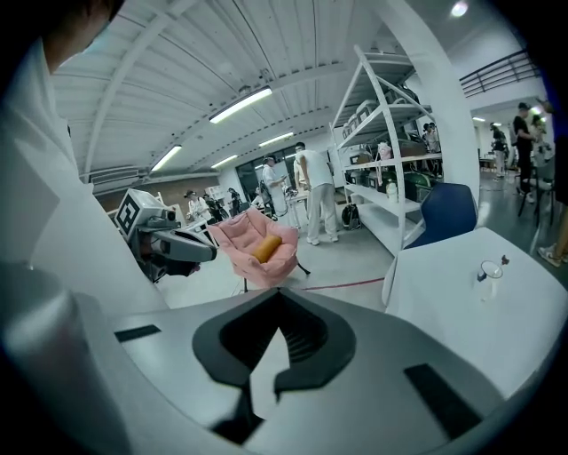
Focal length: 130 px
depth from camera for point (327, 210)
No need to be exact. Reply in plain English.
The distance between the lens and point (327, 210) is 2.0 m.
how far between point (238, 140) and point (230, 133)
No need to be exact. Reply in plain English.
The straight-line distance between point (238, 140) and point (230, 133) is 0.8 m.
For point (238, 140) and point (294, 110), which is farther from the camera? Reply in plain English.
For point (238, 140) versus point (294, 110), the deeper object is point (238, 140).
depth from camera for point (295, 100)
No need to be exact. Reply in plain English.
The z-distance from the camera to point (295, 100) is 2.6 m.
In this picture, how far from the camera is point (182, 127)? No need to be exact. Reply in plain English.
Point (182, 127) is at a depth of 2.2 m.
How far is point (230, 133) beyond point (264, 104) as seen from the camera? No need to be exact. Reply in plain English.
The front-to-back separation from point (264, 104) back to point (230, 133) is 1.0 m.
